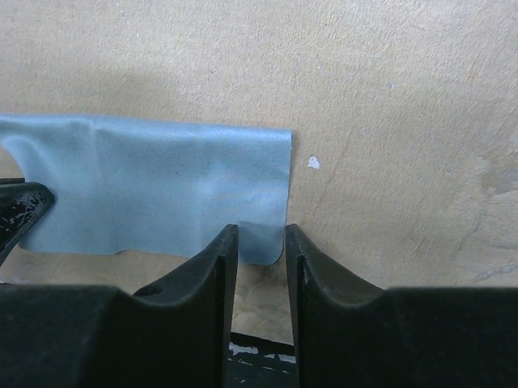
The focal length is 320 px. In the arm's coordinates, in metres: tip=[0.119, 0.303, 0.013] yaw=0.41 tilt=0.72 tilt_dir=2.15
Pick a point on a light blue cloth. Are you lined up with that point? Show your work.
Light blue cloth: pixel (142, 185)
Spot straight below the gripper: (263, 229)
Offset right in the picture ≈ -0.058 m
Offset up in the picture ≈ 0.021 m
Picture right, in the arm's axes = (cos(yaw), sin(yaw)) = (cos(0.41), sin(0.41)) = (0.917, 0.399)
Picture up, in the arm's axes = (-sin(yaw), cos(yaw)) = (-0.399, 0.917)
Move = offset right × picture right + offset up × picture up = -0.058 × (0.917, 0.399) + 0.021 × (-0.399, 0.917) = (-0.062, -0.004) m
Target = tip + move = (0.119, 0.303) + (-0.062, -0.004) = (0.057, 0.299) m
Distance to move = √((-0.062)² + (-0.004)²) = 0.062 m
Lined up (within 0.02 m)? 0.062 ≥ 0.02, so no
